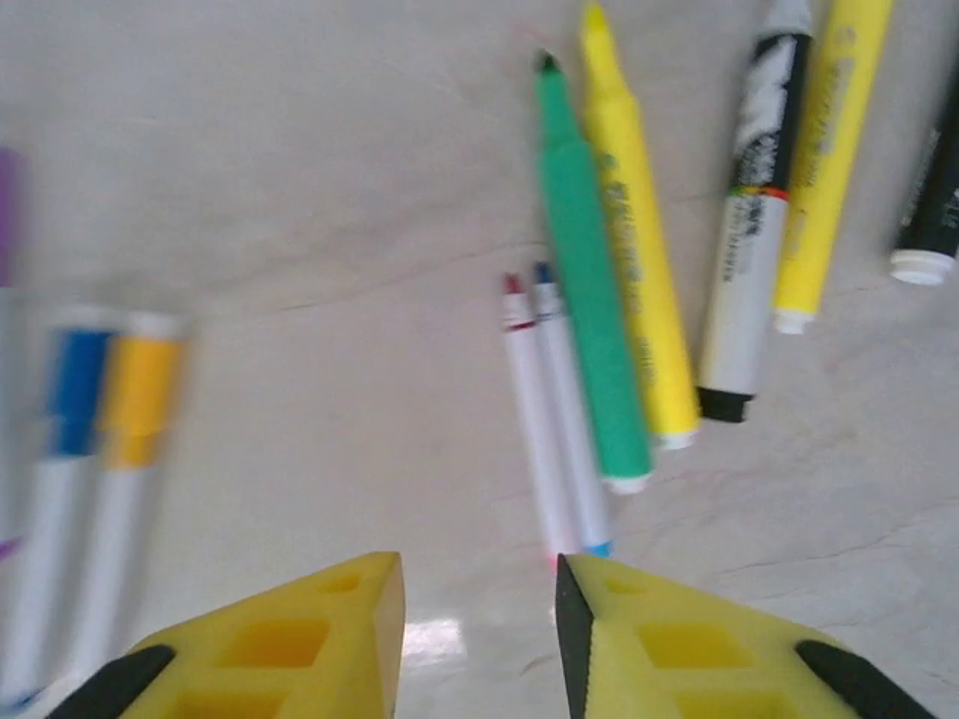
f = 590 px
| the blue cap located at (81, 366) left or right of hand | left |
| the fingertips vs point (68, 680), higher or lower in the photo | higher |
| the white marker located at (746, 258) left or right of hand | right |
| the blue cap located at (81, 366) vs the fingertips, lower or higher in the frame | higher |
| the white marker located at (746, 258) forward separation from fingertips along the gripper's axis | 3.6 in |
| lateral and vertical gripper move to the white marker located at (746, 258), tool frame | 2.9 in to the right and 1.0 in up |
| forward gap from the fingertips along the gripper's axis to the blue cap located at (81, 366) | 2.5 in |
